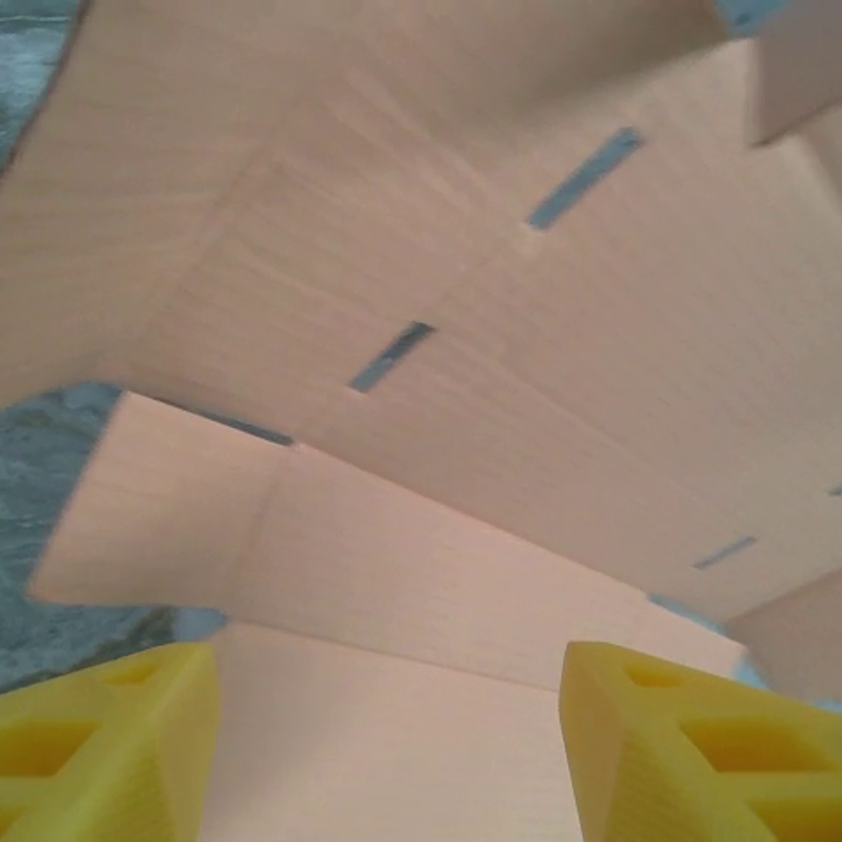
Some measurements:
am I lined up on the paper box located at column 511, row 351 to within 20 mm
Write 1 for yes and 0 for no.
0
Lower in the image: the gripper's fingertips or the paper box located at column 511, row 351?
the gripper's fingertips
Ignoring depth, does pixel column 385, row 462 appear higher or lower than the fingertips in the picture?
higher
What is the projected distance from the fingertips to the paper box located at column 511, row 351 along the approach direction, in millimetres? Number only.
57
